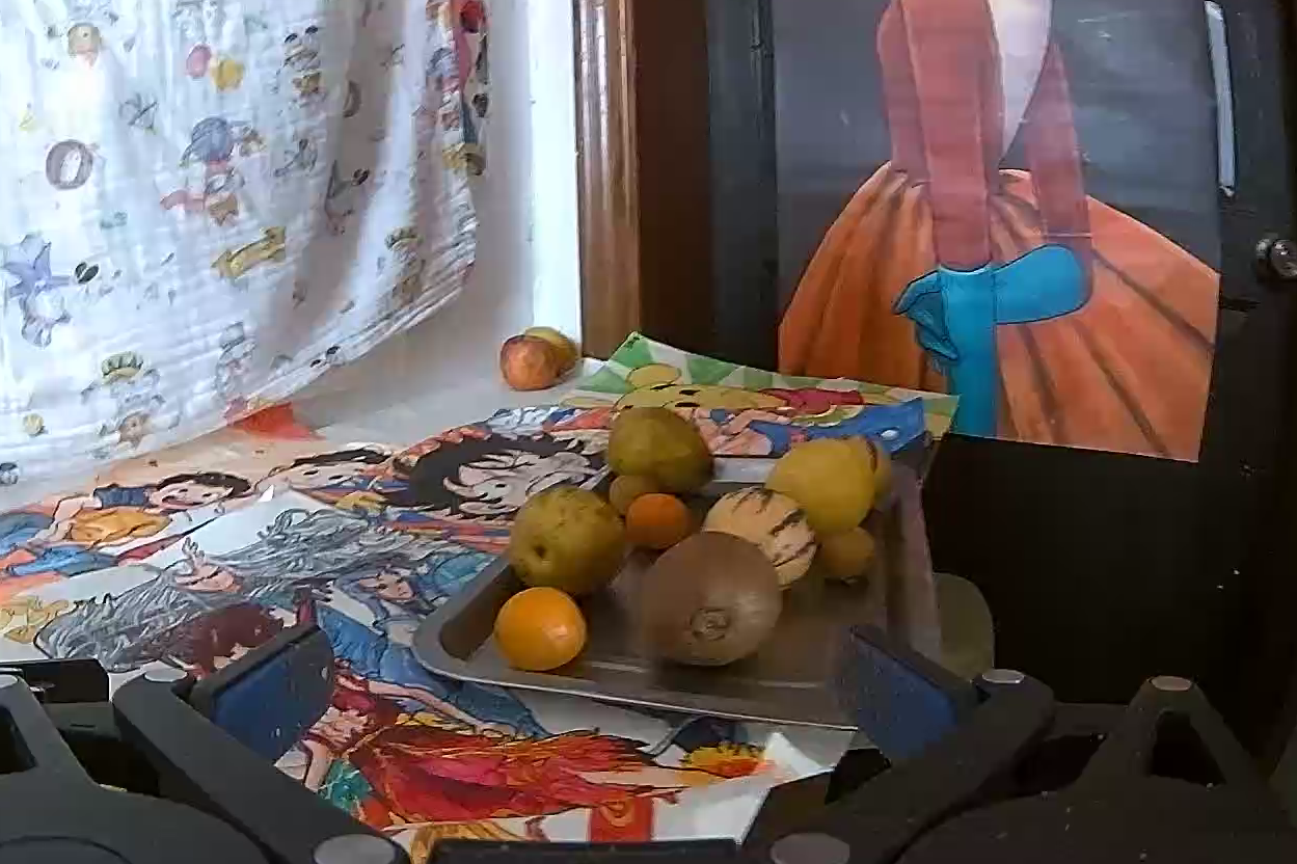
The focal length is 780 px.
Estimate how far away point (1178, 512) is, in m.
0.797
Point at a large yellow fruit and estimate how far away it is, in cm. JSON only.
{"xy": [826, 475], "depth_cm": 38.6}
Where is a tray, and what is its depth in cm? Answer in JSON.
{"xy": [785, 686], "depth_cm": 27.4}
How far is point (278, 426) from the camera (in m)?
0.642
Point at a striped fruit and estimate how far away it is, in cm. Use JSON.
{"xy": [762, 517], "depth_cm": 33.3}
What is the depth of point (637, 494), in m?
0.460
